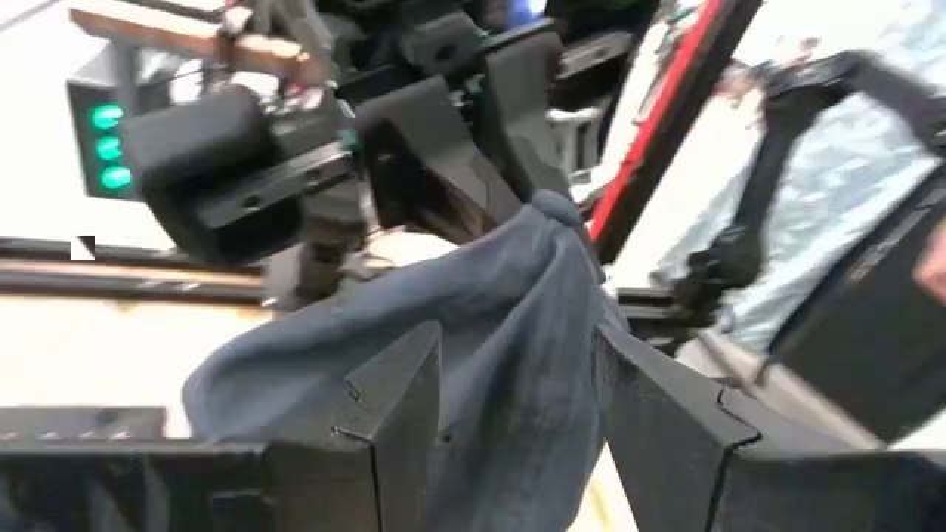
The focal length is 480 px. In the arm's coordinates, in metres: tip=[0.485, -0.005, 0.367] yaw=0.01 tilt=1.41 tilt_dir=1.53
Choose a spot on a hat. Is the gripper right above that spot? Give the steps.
Hat: at (488, 325)
Going straight down, the gripper lands at: (460, 504)
Error right in the picture ≈ -0.005 m, ignoring height (the point only appears right of the landing spot because of the viewpoint)
Error up in the picture ≈ 0.019 m
Picture right, in the arm's axes = (cos(yaw), sin(yaw)) = (cos(0.01), sin(0.01)) = (1.000, 0.010)
Picture up, in the arm's axes = (-sin(yaw), cos(yaw)) = (-0.010, 1.000)
Move = error right × picture right + error up × picture up = -0.005 × (1.000, 0.010) + 0.019 × (-0.010, 1.000) = (-0.005, 0.019) m
Target = tip + move = (0.485, -0.005) + (-0.005, 0.019) = (0.480, 0.014) m
Length of the move = √((-0.005)² + 0.019²) = 0.01965 m
Lined up (within 0.02 m)? 0.01965 < 0.02, so yes
